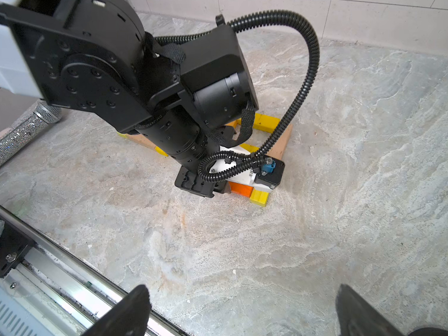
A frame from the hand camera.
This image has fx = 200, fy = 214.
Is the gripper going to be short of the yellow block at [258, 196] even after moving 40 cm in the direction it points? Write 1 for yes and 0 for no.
0
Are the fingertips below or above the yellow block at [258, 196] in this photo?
below
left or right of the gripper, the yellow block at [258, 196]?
right
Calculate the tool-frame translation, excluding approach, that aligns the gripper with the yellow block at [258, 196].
right by 3.2 cm, down by 9.6 cm
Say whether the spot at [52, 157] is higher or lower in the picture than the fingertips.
higher
